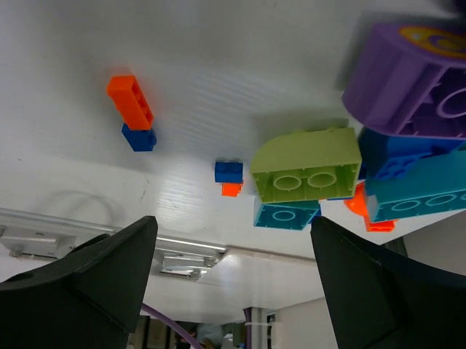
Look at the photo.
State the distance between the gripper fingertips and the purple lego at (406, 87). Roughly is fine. Around 0.10 metres, I'd say.
